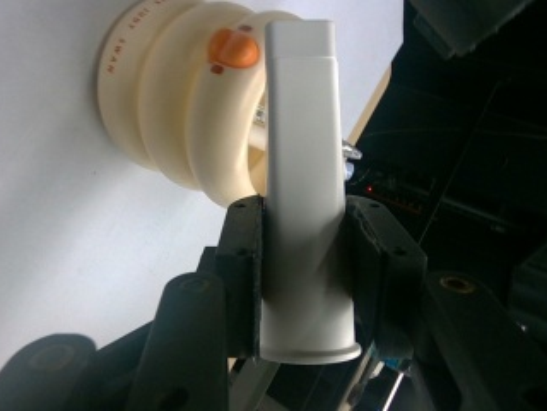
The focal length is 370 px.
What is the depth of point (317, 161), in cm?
8.2
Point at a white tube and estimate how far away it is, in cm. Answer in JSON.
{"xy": [308, 315], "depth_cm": 8.5}
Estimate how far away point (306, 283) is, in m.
0.083
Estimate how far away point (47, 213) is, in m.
0.203
